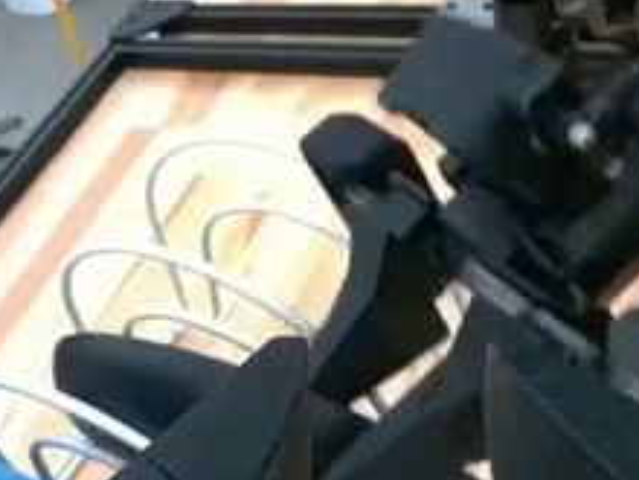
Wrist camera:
What distance is the surface at column 585, row 257 from the camera at? (Unit: centimetres)
27.4

Compared to the surface at column 158, row 80, how much farther from the lens is the surface at column 79, row 13? (Unit: centimetres)
199.0

What's the camera's distance to the surface at column 564, row 126? (Unit: centimetres)
25.9

How far is the surface at column 79, row 13 from the surface at column 503, row 225? (Unit: centimetres)
275.5

Work out how far the surface at column 422, row 295 is from the camera's viewpoint. (Unit: centimetres)
30.7

Compute the depth of the surface at column 204, row 257 in camera coordinates. (Unit: centimetres)
66.1

Estimate depth: the surface at column 503, row 225. (Unit: centimetres)
28.0

